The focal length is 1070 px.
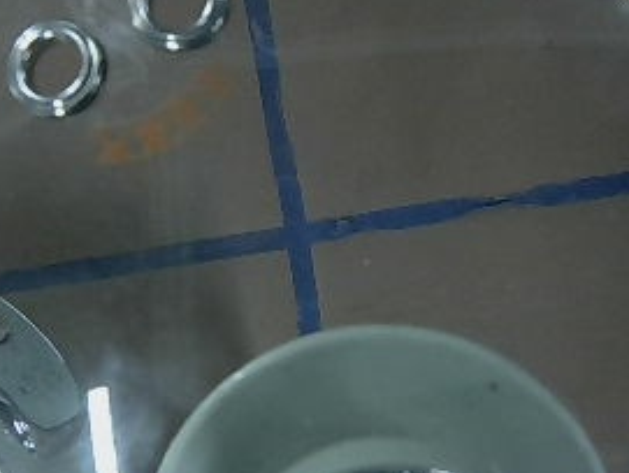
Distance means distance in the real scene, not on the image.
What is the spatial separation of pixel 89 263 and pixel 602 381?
0.763 feet

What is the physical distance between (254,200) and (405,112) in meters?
0.077

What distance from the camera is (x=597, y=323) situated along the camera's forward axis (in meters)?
0.479

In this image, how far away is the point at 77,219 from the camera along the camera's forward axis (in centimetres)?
46.2

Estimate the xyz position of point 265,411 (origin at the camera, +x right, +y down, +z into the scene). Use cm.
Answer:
(-0.7, 2.7, 16.5)

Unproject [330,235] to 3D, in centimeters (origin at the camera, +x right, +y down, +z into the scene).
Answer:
(0.7, -0.1, 47.6)

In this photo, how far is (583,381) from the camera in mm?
480

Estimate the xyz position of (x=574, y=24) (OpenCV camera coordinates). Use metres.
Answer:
(0.113, -0.093, 0.465)

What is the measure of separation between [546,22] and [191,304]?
19.9cm

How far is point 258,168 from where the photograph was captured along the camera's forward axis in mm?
474

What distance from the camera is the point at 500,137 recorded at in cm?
47.3

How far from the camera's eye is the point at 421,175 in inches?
18.68

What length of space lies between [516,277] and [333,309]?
0.271ft

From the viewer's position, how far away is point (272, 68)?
467mm

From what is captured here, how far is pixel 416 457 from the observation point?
151mm

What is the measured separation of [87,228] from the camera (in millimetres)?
464

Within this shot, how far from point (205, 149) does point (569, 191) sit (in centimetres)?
16.2
